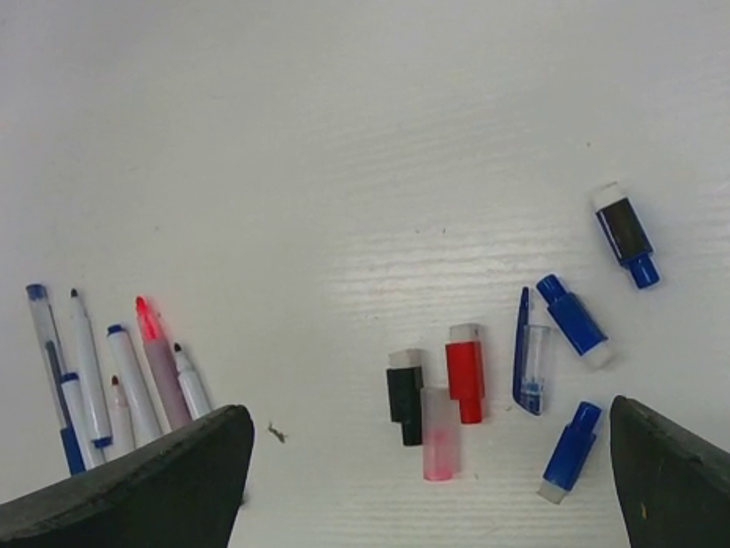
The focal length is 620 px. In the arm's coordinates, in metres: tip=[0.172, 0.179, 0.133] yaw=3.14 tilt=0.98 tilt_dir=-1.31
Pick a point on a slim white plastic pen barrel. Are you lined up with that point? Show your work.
Slim white plastic pen barrel: at (143, 416)
Spot straight below the gripper: (535, 399)
Offset right in the picture: about -0.204 m
Offset up in the picture: about -0.009 m
Picture right, in the arm's axes = (cos(yaw), sin(yaw)) = (cos(3.14), sin(3.14)) = (-1.000, 0.002)
Picture up, in the arm's axes = (-sin(yaw), cos(yaw)) = (-0.002, -1.000)
Move = offset right * picture right + offset up * picture up = -0.204 * (-1.000, 0.002) + (-0.009) * (-0.002, -1.000) = (0.204, 0.009) m
Goal = tip + move = (0.172, 0.179) + (0.204, 0.009) = (0.376, 0.188) m
Distance to move = sqrt(0.204^2 + 0.009^2) = 0.204 m
Lined up (within 0.02 m)? 0.204 >= 0.02, so no
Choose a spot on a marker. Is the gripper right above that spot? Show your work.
Marker: at (98, 429)
Spot straight below the gripper: (535, 399)
Offset right in the picture: about -0.237 m
Offset up in the picture: about -0.017 m
Picture right, in the arm's axes = (cos(yaw), sin(yaw)) = (cos(3.14), sin(3.14)) = (-1.000, 0.002)
Picture up, in the arm's axes = (-sin(yaw), cos(yaw)) = (-0.002, -1.000)
Move = offset right * picture right + offset up * picture up = -0.237 * (-1.000, 0.002) + (-0.017) * (-0.002, -1.000) = (0.237, 0.017) m
Goal = tip + move = (0.172, 0.179) + (0.237, 0.017) = (0.409, 0.196) m
Distance to move = sqrt(0.237^2 + 0.017^2) = 0.238 m
Lined up (within 0.02 m)? 0.238 >= 0.02, so no
